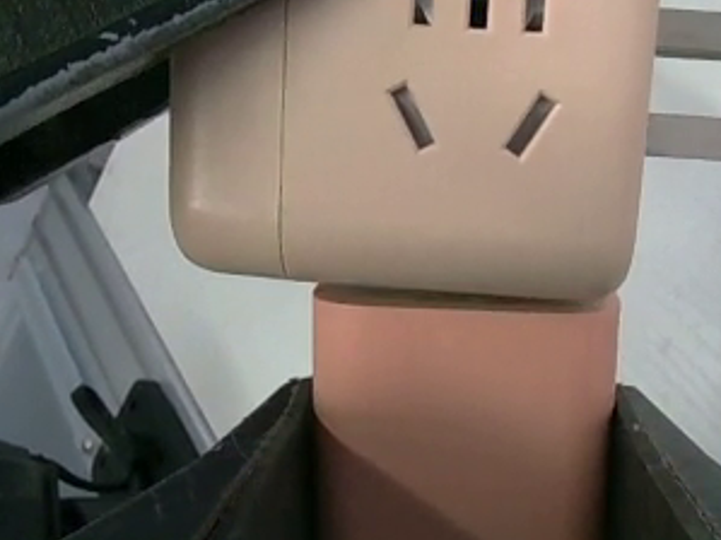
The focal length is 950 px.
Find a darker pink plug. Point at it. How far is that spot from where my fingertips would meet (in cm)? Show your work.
Where the fingertips would meet: pixel (463, 411), depth ≈ 14.9 cm
Darker pink plug: pixel (461, 437), depth ≈ 12.4 cm
Forward = object depth − fingertip depth = 12.4 − 14.9 = -2.5 cm
Right of the fingertips ≈ 0.0 cm
Down from the fingertips ≈ 0.0 cm
Distance = √(forward² + right² + down²) = √((-2.5)² + 0.0² + 0.0²) = 2.5 cm
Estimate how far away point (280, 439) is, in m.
0.12
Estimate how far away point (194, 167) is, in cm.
11.0
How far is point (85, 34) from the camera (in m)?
0.09
